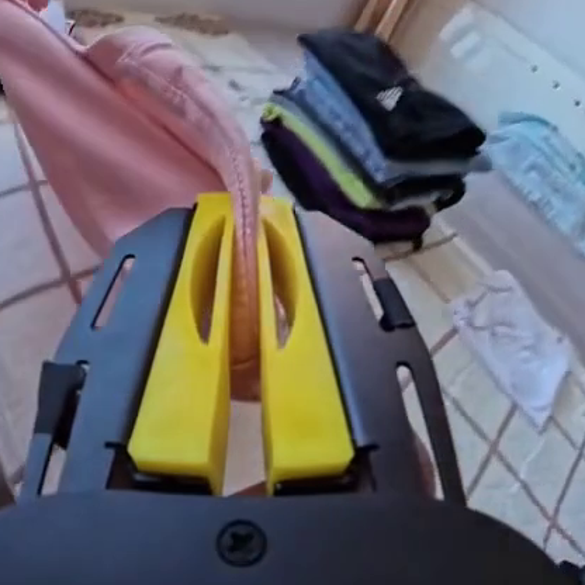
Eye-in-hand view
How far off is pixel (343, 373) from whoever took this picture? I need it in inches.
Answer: 3.0 inches
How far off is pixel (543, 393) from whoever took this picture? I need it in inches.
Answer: 28.0 inches
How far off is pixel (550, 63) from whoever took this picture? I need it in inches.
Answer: 62.8 inches
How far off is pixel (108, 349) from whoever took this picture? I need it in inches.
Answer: 2.9 inches
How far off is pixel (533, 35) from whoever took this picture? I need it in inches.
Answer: 62.3 inches
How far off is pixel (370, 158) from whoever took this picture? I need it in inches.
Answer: 26.0 inches
